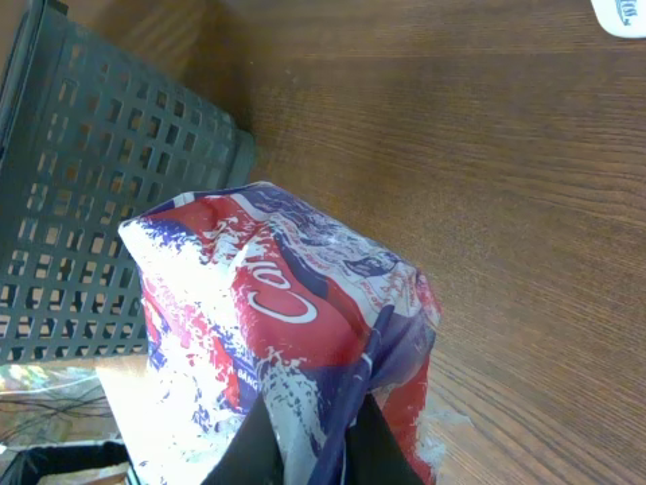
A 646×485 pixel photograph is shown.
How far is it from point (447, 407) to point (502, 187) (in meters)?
0.165

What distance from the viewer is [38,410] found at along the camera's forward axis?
2.072 metres

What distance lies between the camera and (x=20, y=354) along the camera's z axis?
45.9 centimetres

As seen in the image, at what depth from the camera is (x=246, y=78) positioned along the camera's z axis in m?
0.667

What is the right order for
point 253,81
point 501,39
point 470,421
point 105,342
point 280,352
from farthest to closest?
point 253,81, point 105,342, point 501,39, point 470,421, point 280,352

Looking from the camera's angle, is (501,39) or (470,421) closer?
(470,421)

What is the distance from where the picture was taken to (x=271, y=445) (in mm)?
66

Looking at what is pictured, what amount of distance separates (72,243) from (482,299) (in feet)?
1.359

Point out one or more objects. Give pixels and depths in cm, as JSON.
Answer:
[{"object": "wrapper", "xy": [275, 336], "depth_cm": 8.0}]

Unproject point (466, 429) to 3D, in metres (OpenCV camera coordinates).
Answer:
(0.099, 0.129, 0.305)

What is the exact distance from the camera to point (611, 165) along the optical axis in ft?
0.899

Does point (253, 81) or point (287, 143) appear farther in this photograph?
point (253, 81)

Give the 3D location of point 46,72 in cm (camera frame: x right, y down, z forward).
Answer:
(-25.7, -15.8, 39.5)

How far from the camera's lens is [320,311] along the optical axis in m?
0.084

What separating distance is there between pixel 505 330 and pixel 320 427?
0.264 m

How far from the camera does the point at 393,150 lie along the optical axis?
1.351 feet

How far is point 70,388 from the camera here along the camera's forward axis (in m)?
2.258

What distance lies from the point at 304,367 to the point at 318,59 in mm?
522
